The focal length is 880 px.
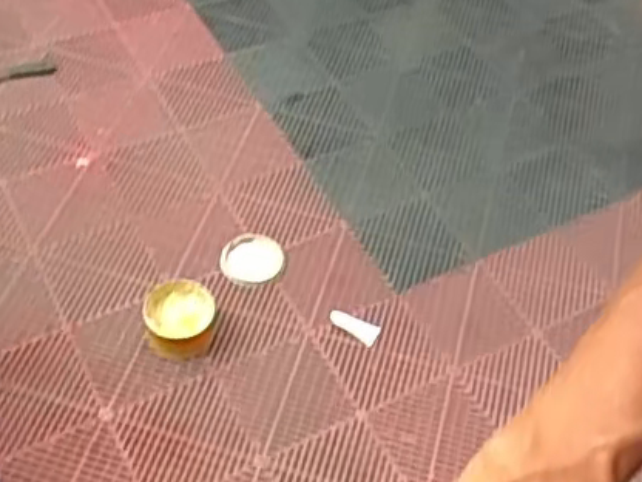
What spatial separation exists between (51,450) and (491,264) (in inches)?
36.52

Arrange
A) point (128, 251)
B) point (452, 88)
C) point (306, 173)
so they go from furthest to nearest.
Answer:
point (452, 88) > point (306, 173) > point (128, 251)

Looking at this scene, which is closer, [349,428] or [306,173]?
[349,428]

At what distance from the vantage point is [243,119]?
210.5cm

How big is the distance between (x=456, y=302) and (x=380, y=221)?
25.8 cm

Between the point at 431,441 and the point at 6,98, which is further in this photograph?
the point at 6,98

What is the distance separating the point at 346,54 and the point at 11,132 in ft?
2.741

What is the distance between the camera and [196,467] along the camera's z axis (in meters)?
1.512

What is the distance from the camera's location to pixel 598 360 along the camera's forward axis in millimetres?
386

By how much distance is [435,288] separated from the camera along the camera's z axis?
180.4 centimetres

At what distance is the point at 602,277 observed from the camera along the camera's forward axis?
181.4cm

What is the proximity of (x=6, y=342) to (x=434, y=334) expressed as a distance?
81.3 centimetres

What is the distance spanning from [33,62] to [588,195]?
1.401 m

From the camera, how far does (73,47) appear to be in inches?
90.58

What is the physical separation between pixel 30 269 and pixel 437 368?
0.822 m

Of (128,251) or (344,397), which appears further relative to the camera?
(128,251)

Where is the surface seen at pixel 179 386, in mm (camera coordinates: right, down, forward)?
(-254, 263, 1597)

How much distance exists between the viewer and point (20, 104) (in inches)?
84.67

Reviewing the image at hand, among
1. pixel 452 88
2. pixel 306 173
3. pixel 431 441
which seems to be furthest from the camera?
pixel 452 88

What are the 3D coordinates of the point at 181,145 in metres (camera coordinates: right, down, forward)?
(-0.320, -0.217, 2.029)

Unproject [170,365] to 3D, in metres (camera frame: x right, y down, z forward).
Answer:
(-0.275, 0.227, 1.622)

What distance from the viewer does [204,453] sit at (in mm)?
1526

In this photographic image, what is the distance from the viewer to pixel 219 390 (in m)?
1.602
